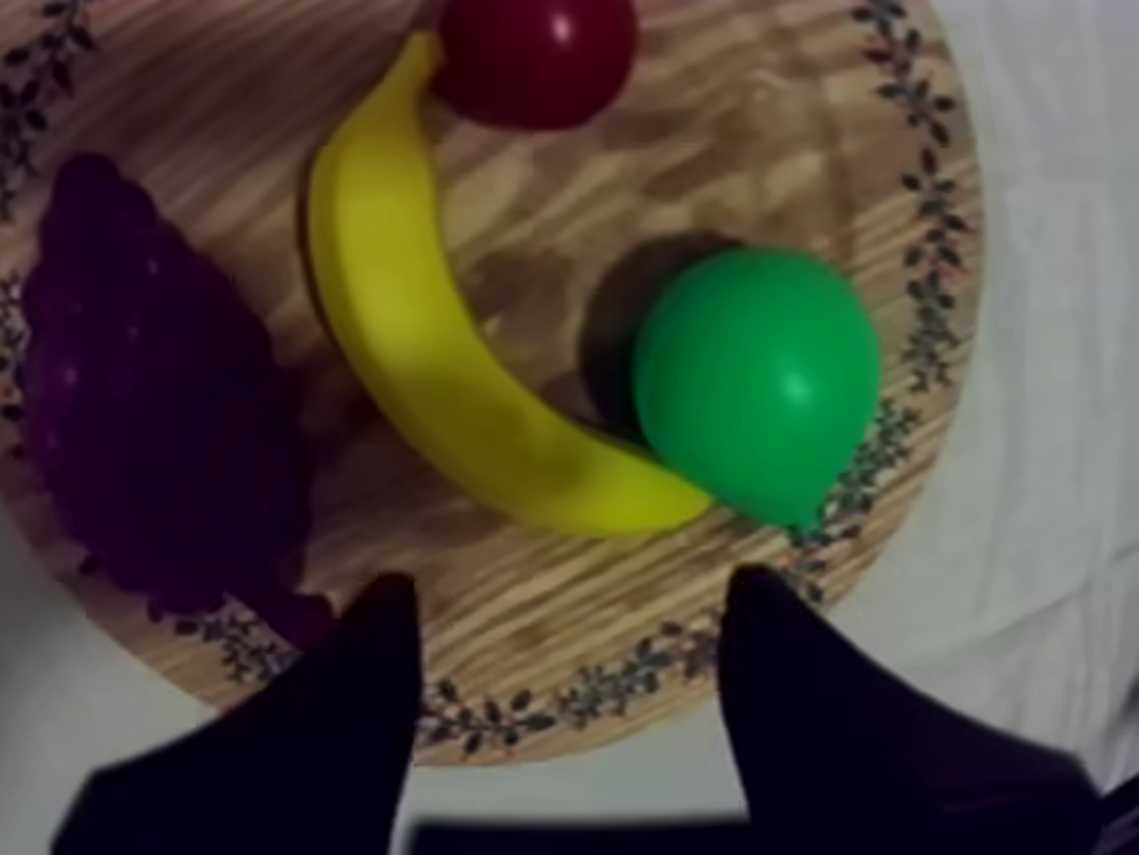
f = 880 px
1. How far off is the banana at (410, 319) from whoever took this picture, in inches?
About 8.2 inches from the camera.
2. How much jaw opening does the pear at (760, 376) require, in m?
I'd say 0.065 meters.
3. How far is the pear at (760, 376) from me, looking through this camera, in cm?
The pear at (760, 376) sits about 20.9 centimeters away.
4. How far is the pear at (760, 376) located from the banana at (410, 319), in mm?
That's roughly 86 millimeters.
